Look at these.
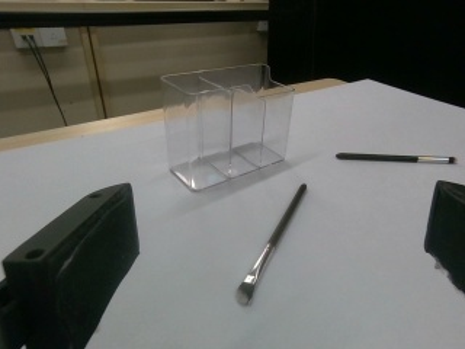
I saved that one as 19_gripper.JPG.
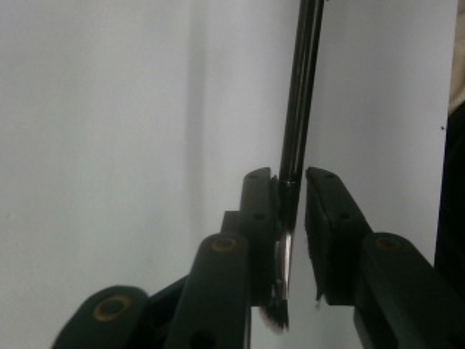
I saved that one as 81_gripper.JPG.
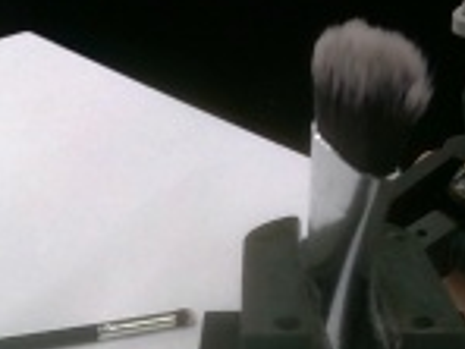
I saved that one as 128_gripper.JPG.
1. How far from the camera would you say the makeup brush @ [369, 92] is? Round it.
3 inches
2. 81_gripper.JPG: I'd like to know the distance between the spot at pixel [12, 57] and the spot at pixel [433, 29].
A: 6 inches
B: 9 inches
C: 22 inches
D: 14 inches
B
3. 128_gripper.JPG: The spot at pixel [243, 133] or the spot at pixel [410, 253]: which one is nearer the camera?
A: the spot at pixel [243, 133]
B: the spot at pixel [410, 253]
B
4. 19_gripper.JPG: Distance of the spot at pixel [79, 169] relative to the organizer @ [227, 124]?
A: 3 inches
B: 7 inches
B
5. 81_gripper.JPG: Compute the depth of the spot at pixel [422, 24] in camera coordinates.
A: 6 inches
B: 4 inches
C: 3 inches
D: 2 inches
A
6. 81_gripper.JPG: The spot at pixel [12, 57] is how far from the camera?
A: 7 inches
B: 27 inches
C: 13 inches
A
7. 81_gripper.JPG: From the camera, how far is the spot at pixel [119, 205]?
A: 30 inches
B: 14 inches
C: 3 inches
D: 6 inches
D
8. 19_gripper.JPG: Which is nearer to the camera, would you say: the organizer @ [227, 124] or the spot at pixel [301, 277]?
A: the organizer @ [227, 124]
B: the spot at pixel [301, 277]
B
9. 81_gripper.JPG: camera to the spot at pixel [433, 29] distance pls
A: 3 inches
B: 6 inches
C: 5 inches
B
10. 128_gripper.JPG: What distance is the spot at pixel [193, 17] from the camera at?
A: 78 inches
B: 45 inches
B
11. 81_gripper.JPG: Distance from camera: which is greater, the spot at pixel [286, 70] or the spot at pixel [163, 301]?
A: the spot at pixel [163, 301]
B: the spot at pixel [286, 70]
B
